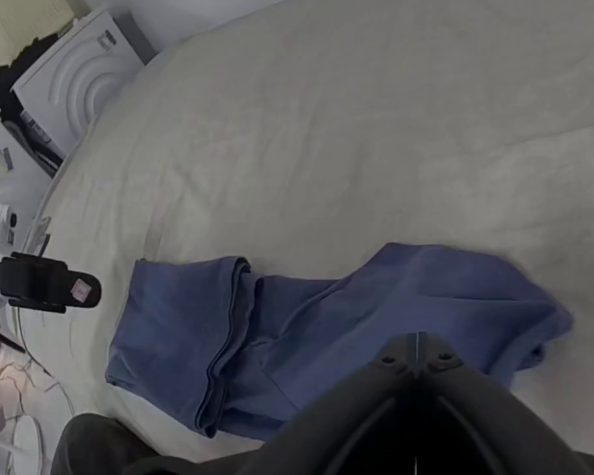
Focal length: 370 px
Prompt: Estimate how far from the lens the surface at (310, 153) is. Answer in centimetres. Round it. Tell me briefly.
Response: 44 centimeters, roughly.

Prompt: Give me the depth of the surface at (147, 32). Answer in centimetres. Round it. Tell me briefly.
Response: About 151 centimeters from the camera.

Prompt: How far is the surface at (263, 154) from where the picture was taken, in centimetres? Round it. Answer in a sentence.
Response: That's 49 centimeters.

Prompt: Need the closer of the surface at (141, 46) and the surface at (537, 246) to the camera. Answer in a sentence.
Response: That's the surface at (537, 246).

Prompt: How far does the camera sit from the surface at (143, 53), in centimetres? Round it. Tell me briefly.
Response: Roughly 162 centimeters.

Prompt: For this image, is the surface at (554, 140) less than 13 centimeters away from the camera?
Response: No

